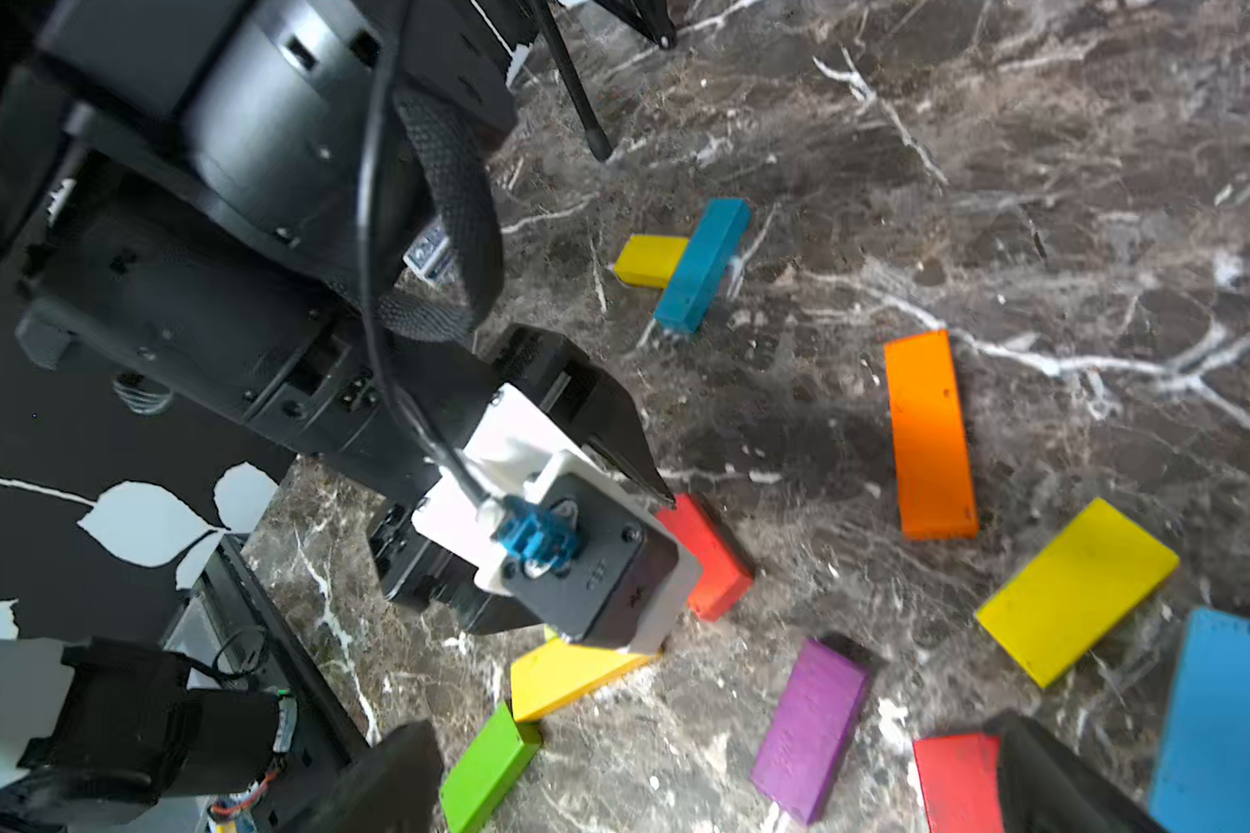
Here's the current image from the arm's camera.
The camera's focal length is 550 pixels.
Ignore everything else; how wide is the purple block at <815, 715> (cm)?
2.9cm
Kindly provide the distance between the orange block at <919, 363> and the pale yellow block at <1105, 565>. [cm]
10.5cm
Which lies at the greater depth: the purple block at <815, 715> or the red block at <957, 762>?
the purple block
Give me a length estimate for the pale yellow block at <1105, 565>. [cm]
6.0cm
